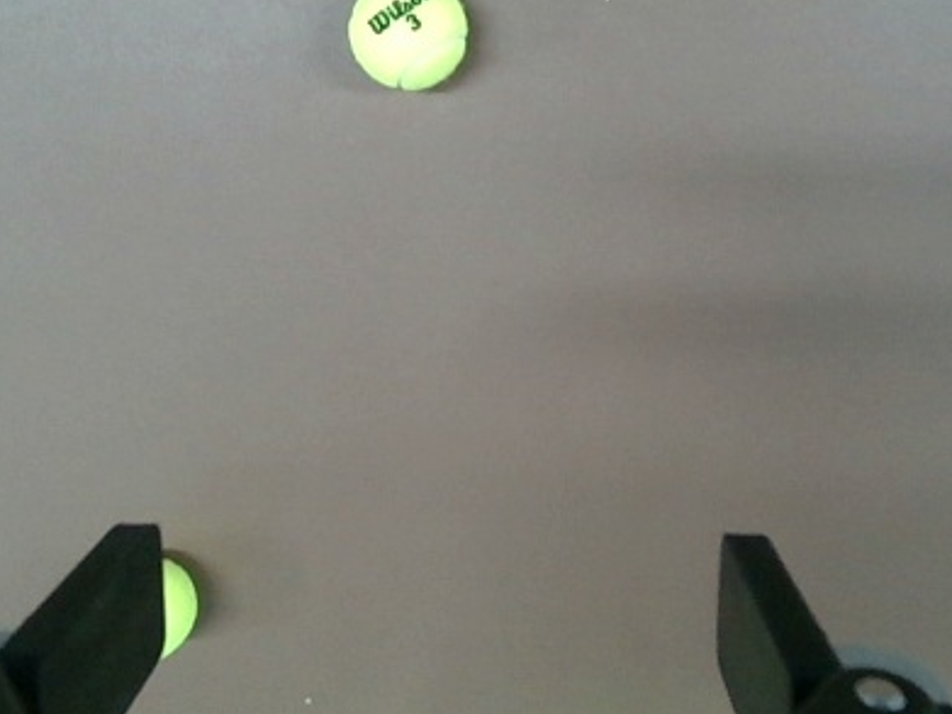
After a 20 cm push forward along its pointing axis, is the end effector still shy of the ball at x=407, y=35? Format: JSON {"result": true}
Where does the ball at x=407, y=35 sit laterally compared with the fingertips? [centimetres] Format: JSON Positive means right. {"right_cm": -4.3}
